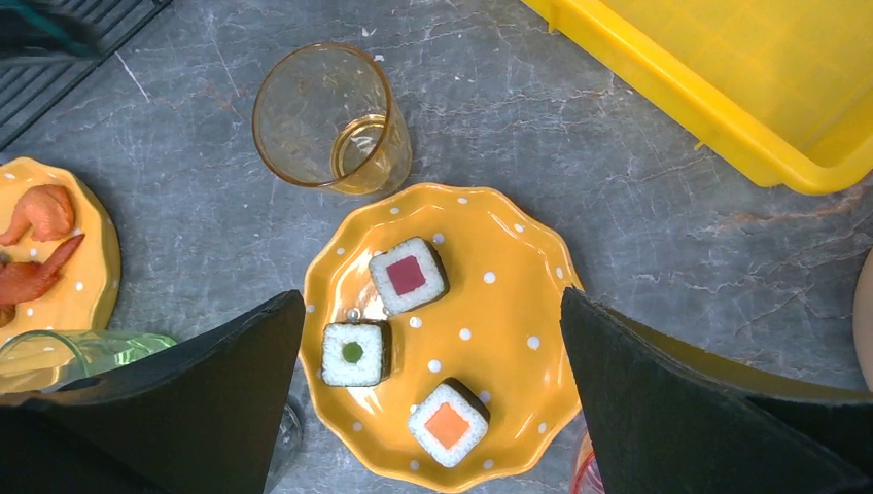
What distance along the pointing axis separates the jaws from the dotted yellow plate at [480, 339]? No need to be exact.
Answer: Around 6 centimeters.
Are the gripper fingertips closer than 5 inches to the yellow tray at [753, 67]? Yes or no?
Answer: No.
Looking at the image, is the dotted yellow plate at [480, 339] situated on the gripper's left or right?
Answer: Right.
